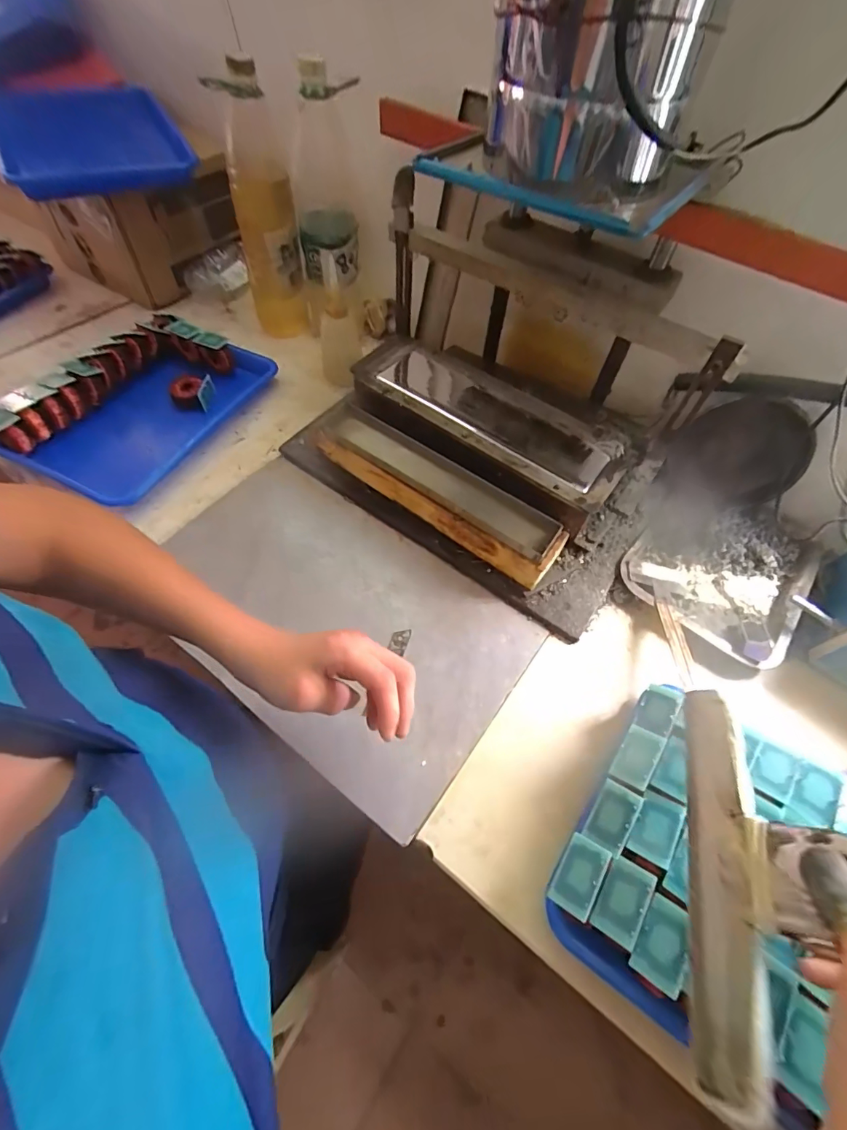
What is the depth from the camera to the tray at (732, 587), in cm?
54.8
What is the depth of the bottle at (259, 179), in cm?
66.9
